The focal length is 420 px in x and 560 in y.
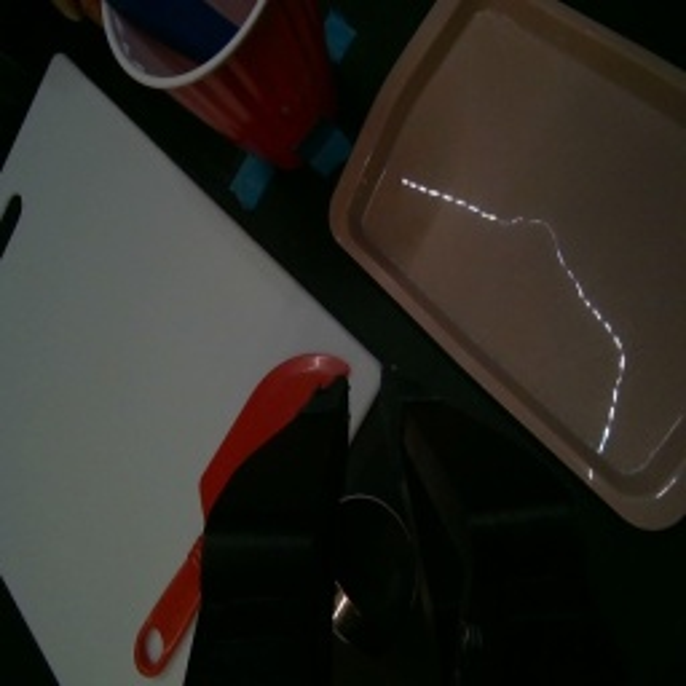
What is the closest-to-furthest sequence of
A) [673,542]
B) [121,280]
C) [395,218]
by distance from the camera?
[673,542], [395,218], [121,280]

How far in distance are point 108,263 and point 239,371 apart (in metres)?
0.150

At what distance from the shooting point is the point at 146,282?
332 mm

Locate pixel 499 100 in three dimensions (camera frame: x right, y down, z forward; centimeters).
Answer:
(9.6, -11.1, 25.4)

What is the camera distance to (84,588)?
12.64 inches

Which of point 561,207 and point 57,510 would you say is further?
point 57,510

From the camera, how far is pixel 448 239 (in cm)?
25.6

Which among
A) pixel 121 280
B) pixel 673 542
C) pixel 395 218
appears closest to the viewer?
pixel 673 542

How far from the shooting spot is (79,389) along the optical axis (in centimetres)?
34.5

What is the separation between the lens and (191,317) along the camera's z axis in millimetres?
313

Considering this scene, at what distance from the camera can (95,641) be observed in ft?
1.024

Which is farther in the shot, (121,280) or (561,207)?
(121,280)

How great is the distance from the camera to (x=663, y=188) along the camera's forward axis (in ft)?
0.721

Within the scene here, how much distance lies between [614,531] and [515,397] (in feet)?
0.225

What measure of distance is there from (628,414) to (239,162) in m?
0.277

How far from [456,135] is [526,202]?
0.176 ft

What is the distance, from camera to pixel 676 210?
0.217 metres

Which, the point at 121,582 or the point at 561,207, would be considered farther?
the point at 121,582

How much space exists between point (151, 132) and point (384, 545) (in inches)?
12.07

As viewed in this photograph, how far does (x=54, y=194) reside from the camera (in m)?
0.381

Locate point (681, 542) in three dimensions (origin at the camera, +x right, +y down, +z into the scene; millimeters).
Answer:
(164, 72, 202)

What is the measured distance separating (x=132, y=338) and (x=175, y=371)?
48mm

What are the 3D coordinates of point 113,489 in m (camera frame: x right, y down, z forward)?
(-0.176, 0.083, 0.321)
